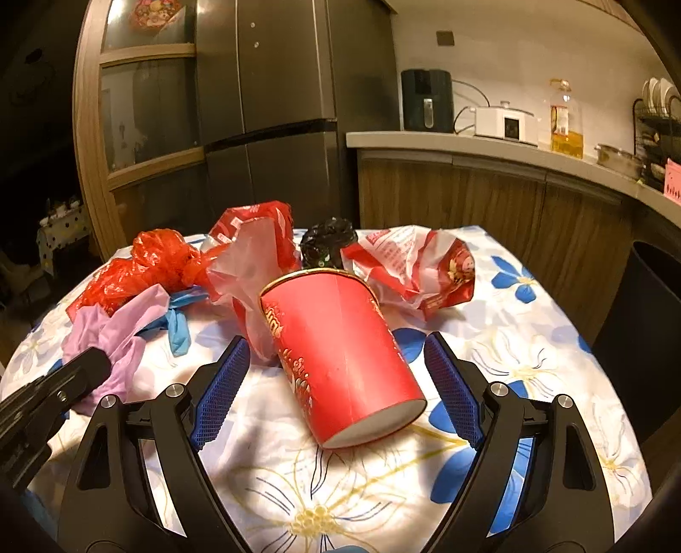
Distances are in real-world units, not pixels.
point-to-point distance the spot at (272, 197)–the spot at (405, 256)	82.2 cm
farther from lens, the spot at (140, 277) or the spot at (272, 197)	The spot at (272, 197)
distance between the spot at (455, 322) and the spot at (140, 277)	26.3 cm
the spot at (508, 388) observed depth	6.7 cm
